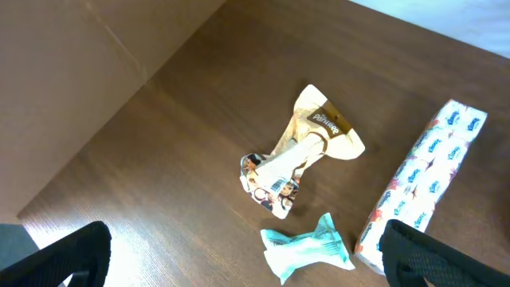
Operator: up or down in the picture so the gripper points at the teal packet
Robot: Down
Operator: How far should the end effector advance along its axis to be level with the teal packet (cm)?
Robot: Approximately 19.2 cm
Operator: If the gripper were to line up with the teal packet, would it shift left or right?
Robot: Right
